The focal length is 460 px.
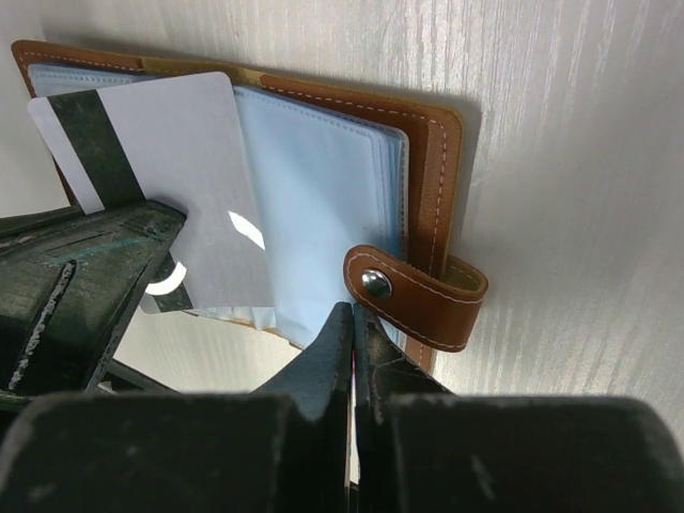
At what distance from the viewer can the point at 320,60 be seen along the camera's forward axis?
119mm

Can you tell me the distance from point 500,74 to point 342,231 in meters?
0.06

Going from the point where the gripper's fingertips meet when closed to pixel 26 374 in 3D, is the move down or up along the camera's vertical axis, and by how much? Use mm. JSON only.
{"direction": "down", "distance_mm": 22}

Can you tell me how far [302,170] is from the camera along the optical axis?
0.422ft

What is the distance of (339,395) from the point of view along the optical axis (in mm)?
75

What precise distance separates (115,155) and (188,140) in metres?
0.02

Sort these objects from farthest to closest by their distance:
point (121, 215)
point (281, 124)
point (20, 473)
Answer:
point (121, 215) → point (281, 124) → point (20, 473)

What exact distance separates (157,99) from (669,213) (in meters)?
0.13

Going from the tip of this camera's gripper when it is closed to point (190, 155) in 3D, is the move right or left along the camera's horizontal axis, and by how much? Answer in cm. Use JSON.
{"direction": "left", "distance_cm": 4.8}

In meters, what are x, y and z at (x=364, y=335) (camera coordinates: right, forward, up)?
(0.006, 0.109, -0.019)

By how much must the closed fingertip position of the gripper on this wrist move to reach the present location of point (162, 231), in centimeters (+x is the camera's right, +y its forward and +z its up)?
(-6.1, 0.1, 2.5)

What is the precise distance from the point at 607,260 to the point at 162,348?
0.740ft

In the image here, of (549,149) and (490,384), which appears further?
(490,384)

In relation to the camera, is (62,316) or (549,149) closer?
(549,149)

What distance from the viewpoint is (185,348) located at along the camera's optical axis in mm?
242

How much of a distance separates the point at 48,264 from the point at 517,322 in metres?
0.14

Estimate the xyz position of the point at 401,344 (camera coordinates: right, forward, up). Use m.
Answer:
(0.019, 0.147, -0.028)

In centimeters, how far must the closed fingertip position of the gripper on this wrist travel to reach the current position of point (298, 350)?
5.0

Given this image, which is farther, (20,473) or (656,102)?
(656,102)

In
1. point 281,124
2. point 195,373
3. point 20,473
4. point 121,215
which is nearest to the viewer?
point 20,473

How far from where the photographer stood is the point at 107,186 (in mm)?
143

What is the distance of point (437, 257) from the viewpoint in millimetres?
122

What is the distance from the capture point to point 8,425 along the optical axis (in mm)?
160

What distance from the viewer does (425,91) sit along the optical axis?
4.29 inches

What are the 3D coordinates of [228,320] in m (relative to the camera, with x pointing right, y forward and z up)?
(-0.047, 0.193, -0.026)

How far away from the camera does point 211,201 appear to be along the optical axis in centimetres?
14.8

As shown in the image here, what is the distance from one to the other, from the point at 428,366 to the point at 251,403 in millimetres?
127
